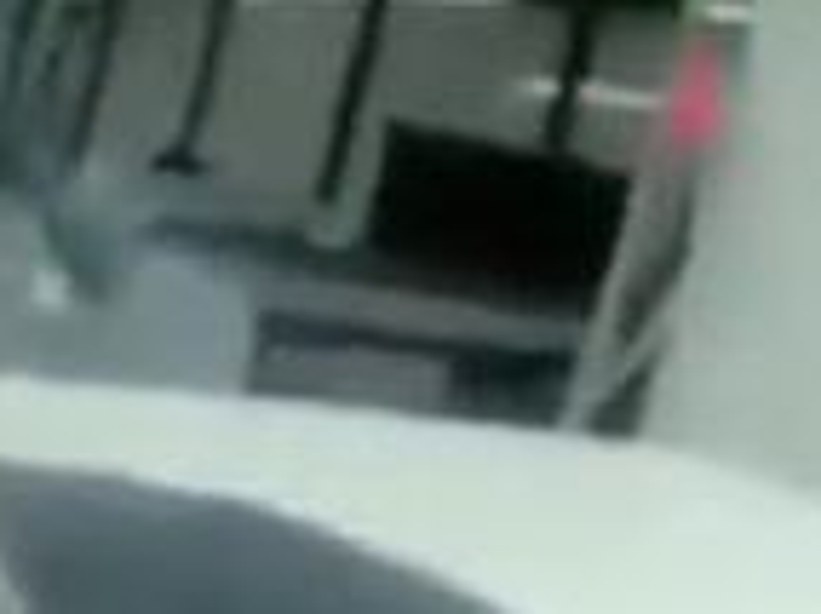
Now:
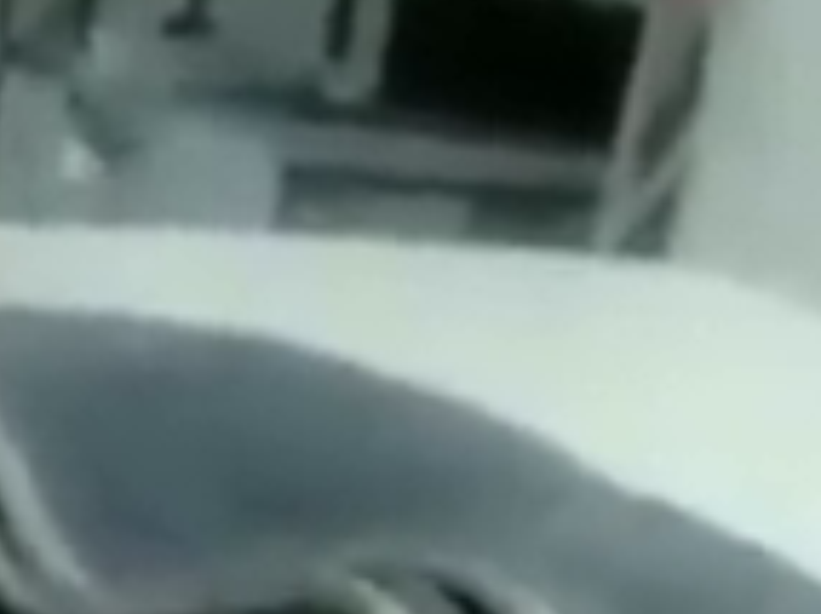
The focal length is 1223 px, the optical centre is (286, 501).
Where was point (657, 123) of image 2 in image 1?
[640, 289]
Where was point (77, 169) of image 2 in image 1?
[53, 298]
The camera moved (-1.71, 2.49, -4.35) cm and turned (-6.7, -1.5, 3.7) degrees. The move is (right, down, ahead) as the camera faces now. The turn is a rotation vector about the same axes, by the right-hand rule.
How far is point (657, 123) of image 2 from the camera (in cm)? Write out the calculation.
In image 1: (640, 289)
Lens distortion: too large to triangulate
Depth by eye ≈ 266.0 cm
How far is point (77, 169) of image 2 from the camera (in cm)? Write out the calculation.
In image 1: (53, 298)
Lens distortion: too large to triangulate
Depth by eye ≈ 255.7 cm
